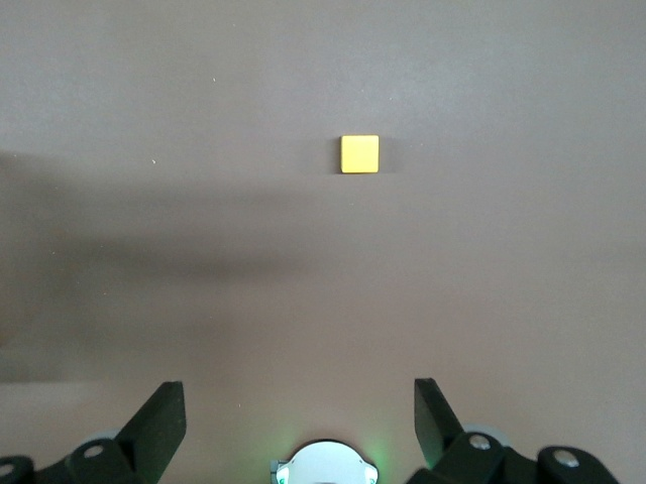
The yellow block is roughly 5.2 cm across.
